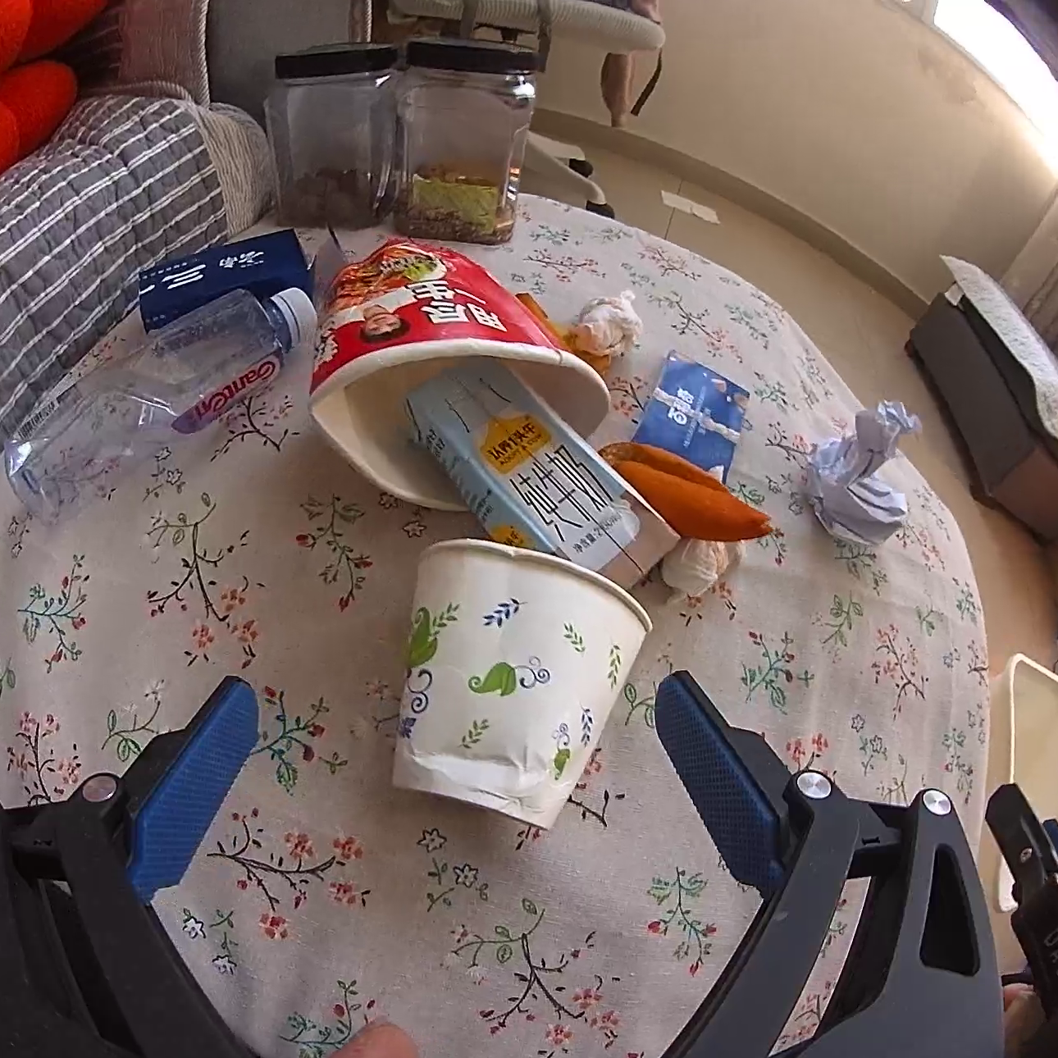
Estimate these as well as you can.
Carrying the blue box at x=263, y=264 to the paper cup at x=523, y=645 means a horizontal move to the right in the frame.
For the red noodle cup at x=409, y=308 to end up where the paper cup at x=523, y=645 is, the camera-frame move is 0.04 m right, 0.11 m down and 0.02 m back.
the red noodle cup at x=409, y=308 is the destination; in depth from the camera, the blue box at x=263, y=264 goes closer
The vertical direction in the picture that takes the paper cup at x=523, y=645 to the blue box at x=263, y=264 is up.
